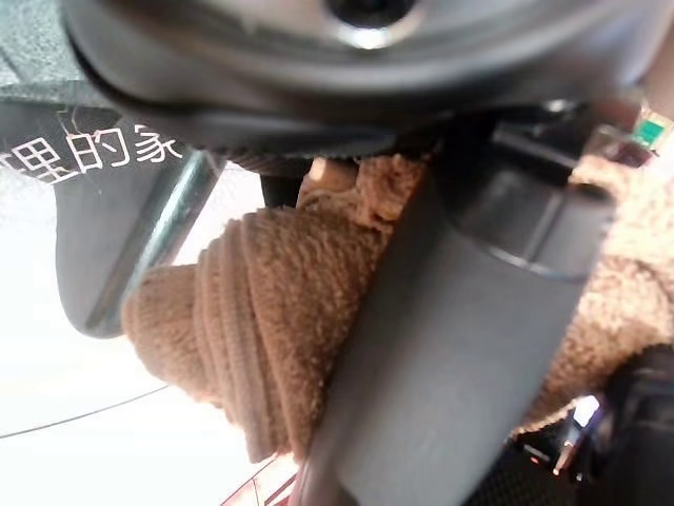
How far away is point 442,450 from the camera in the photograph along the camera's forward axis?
0.06 meters

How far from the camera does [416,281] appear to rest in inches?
2.49

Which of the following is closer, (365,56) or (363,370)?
(365,56)

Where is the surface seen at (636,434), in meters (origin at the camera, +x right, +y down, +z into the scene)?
(0.064, 0.038, 0.071)

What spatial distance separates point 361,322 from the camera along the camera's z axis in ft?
0.25

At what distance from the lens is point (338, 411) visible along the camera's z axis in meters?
0.08

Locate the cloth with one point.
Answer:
[263,317]

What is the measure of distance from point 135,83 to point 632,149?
9.4 centimetres

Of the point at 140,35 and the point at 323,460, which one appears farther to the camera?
the point at 323,460

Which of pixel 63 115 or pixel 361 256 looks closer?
pixel 361 256

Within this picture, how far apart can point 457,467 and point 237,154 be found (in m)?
0.08

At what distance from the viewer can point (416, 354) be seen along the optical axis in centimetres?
6.3

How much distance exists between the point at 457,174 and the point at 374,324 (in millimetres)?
35

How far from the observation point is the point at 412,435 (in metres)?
0.07

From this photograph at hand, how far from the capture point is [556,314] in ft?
0.19

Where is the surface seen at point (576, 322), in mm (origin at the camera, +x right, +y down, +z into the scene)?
(55, 14, 78)

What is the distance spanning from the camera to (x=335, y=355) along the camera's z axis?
0.08 metres
